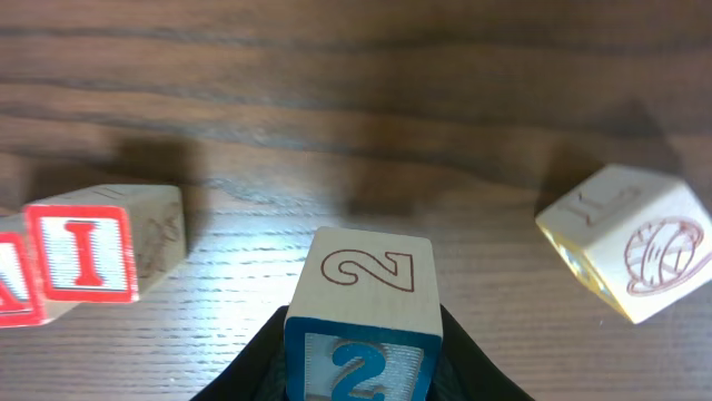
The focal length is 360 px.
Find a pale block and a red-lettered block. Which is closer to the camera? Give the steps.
Pale block: pixel (364, 322), depth ≈ 7.1 cm
Red-lettered block: pixel (107, 230), depth ≈ 10.2 cm
Compare the depths: 7.1 < 10.2
Answer: pale block
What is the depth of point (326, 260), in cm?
8.7
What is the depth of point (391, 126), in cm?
12.2
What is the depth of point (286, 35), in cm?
11.7
